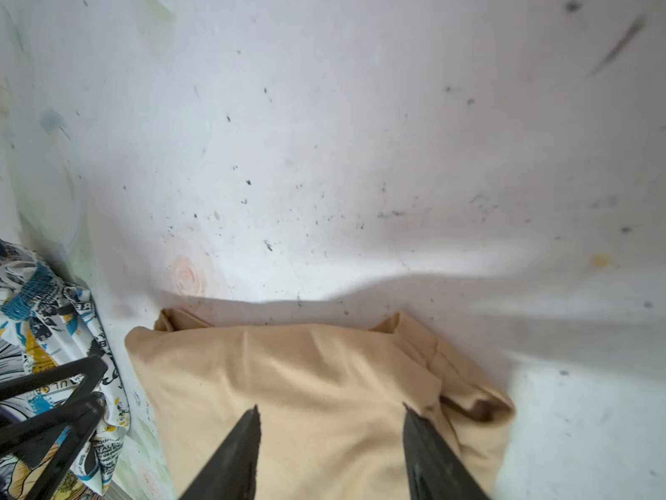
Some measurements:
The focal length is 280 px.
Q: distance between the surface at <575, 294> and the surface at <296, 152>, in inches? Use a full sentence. A string stretched from the surface at <575, 294> to the surface at <296, 152> would measure 4.3 inches.
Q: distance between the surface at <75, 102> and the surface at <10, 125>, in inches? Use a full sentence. A string stretched from the surface at <75, 102> to the surface at <10, 125> would measure 6.3 inches.
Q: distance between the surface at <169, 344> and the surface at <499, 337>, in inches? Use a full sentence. A string stretched from the surface at <169, 344> to the surface at <499, 337> would measure 7.2 inches.
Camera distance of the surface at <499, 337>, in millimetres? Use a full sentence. The camera sees the surface at <499, 337> at a depth of 98 millimetres.
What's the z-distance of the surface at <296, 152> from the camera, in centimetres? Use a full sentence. The surface at <296, 152> sits 12.3 centimetres from the camera.
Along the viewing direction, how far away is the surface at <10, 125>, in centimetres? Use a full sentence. In camera coordinates, the surface at <10, 125> has a depth of 29.0 centimetres.
